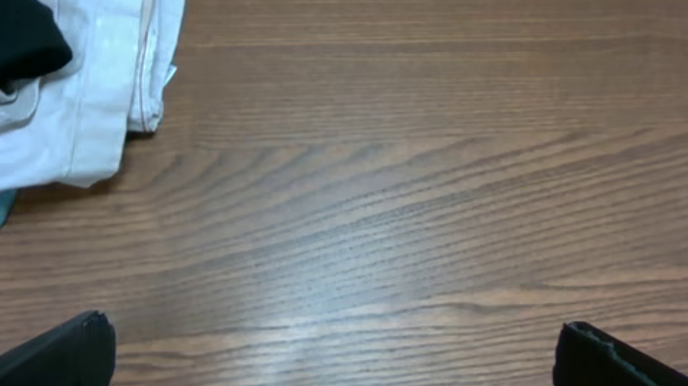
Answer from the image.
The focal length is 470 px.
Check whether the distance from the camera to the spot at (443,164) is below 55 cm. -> Yes
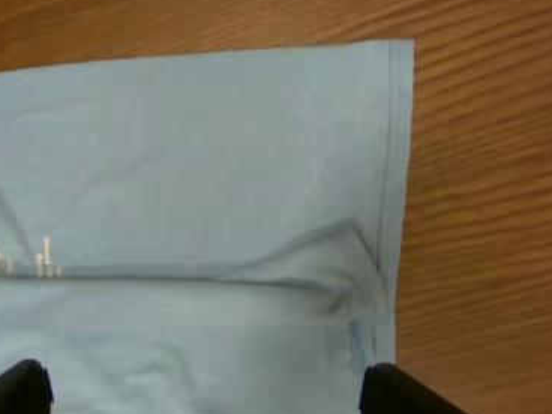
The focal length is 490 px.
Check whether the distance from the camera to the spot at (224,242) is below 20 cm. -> No
